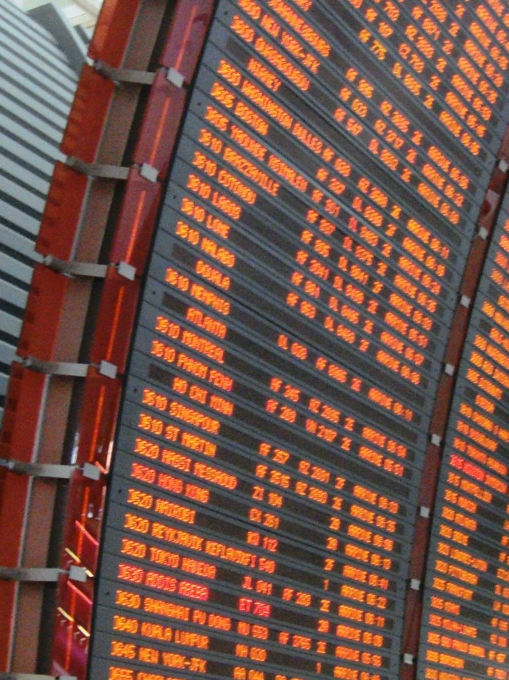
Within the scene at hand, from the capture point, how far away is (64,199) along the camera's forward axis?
177 inches

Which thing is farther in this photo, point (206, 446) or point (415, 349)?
point (415, 349)

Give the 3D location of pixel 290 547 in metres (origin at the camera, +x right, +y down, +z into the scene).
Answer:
(0.13, 0.76, 5.14)

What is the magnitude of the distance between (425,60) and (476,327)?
1264mm

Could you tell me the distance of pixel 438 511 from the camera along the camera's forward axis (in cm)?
613

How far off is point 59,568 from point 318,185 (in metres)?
1.78

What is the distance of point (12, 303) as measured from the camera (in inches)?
211

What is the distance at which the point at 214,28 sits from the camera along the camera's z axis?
180 inches

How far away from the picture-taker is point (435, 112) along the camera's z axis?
5849 millimetres

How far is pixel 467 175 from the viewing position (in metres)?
6.15

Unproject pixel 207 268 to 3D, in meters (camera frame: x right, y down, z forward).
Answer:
(-0.16, -0.23, 4.67)

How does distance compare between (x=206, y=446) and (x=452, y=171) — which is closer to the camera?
(x=206, y=446)

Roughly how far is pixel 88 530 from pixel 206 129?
4.43 feet

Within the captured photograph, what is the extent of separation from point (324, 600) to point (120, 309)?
1.62 metres

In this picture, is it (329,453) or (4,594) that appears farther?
(329,453)

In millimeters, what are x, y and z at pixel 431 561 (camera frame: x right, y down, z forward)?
(762, 954, 6053)

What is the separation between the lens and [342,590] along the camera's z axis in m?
5.48

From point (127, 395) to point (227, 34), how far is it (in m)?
1.22

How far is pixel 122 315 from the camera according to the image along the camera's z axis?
4383 millimetres

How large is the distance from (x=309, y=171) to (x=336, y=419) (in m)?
0.96

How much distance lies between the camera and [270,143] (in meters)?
4.90
